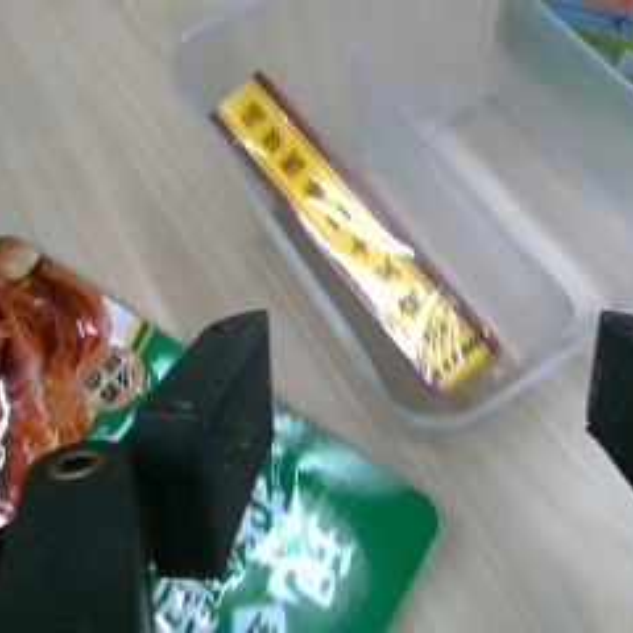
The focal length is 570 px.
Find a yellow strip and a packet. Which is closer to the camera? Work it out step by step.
Yellow strip: pixel (447, 349), depth ≈ 16.0 cm
Packet: pixel (19, 365), depth ≈ 21.8 cm
Comparison: 16.0 < 21.8
Closer: yellow strip
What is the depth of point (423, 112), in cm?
26.4
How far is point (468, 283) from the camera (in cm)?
23.0
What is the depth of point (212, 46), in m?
0.180
